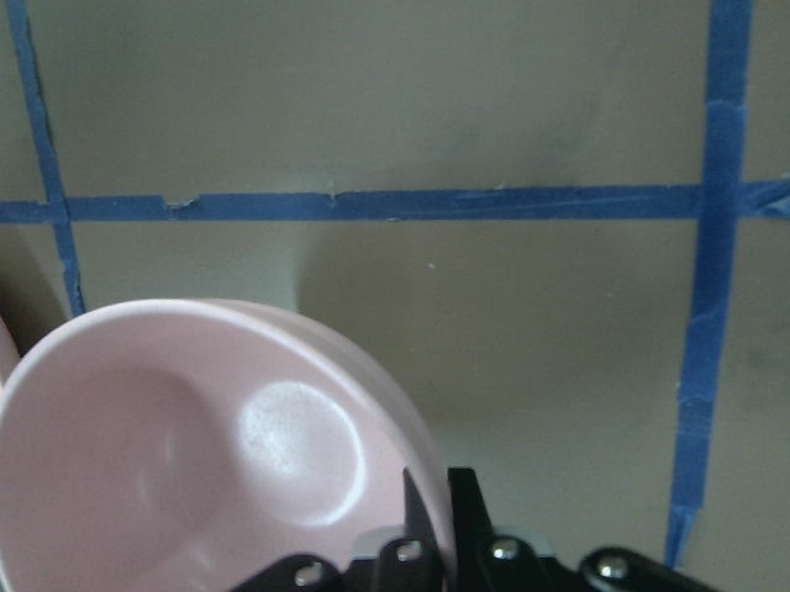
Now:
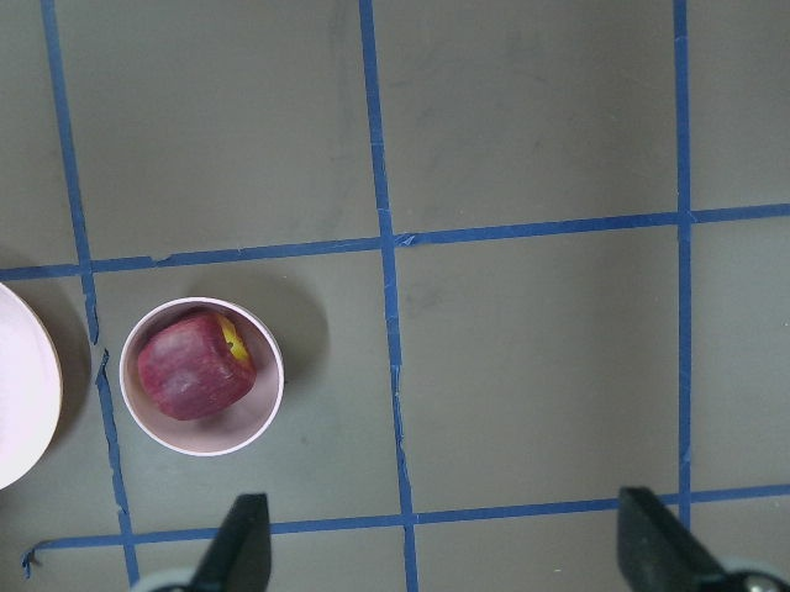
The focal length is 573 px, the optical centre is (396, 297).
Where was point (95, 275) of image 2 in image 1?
[75, 227]
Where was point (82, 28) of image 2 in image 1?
out of view
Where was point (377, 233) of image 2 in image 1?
[694, 176]
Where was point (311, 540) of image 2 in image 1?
out of view
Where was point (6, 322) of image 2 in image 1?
out of view
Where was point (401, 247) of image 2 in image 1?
[763, 217]
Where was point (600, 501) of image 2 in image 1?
out of view
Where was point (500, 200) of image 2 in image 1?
out of view
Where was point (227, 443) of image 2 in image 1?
out of view
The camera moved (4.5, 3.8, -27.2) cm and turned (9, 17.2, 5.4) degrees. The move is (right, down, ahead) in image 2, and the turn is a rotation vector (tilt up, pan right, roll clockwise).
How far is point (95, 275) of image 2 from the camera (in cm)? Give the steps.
In image 1: (75, 227)
Lens distortion: small
Corrected for the turn = (75, 227) rotated by (-9, -17.2, -5.4) degrees = (-208, 360)
Parallax in x = -208 − 95 = -303 px
Pixels from centre = -208 − 396 = -604 px
Depth = (focal length × move right − pixels from centre × move ahead) ÷ parallax = (573 × 4.5 − (-604) × (-27.2)) ÷ (-303) = (2578.5 − 16428.8) ÷ (-303) = -13850.3 ÷ (-303) = 45.7 cm
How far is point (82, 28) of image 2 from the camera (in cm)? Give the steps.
In image 1: out of view, so can't triangulate
Depth ≈ 43.0 cm
